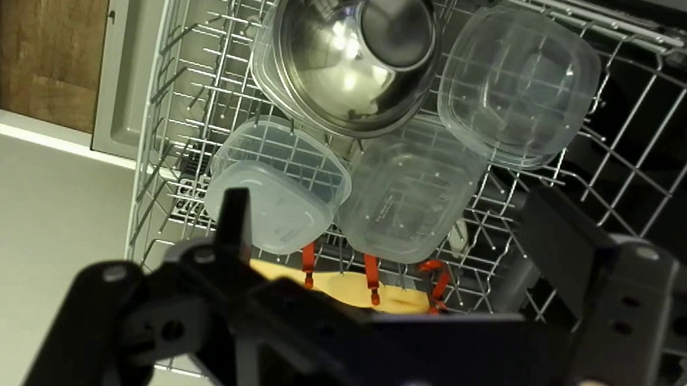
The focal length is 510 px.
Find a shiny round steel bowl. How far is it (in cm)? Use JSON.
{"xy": [345, 59], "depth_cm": 48.8}
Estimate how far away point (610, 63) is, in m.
0.590
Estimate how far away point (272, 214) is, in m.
0.583
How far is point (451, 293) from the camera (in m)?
0.739
